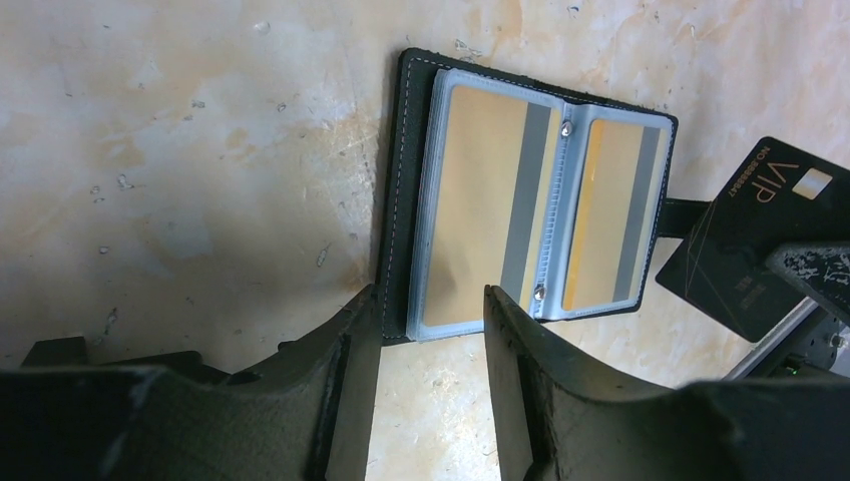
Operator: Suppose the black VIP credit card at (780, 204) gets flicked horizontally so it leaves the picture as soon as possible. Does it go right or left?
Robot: right
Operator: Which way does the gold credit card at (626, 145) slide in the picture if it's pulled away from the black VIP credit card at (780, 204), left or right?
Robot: left
